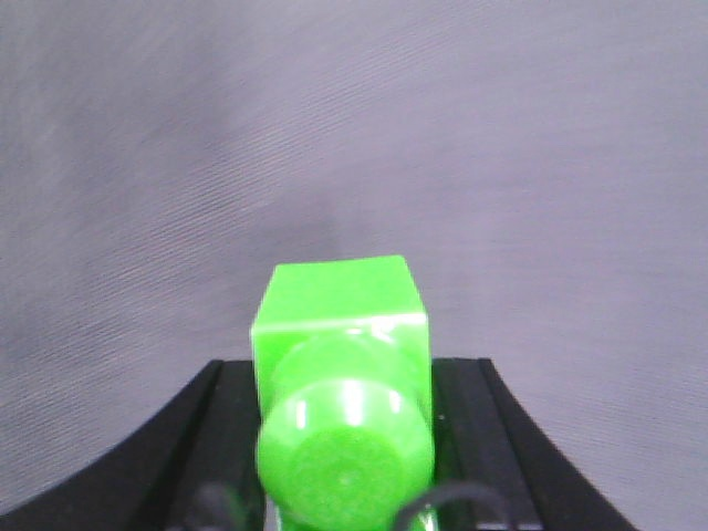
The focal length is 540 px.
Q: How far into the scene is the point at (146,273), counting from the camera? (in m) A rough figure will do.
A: Approximately 0.18 m
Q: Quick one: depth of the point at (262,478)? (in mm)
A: Approximately 86 mm
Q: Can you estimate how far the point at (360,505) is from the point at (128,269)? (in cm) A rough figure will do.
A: Approximately 13 cm
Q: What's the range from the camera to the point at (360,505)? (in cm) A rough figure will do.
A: Approximately 9 cm
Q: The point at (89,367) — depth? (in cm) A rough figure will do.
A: Approximately 18 cm
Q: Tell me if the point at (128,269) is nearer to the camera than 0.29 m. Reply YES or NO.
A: YES
